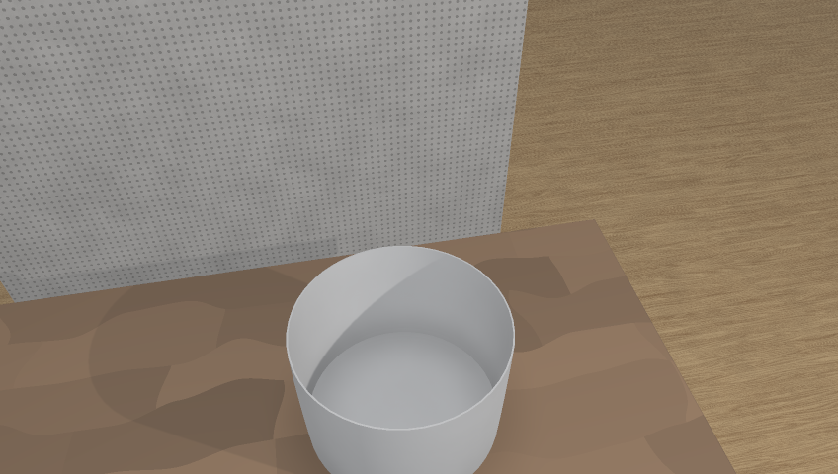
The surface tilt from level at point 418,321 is 88 degrees.
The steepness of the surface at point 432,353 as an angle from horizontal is 0 degrees.
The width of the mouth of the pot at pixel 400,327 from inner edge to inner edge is 169 mm.
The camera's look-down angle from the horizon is 45 degrees.
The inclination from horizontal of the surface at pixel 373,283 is 89 degrees.
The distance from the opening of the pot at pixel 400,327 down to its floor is 114 mm.
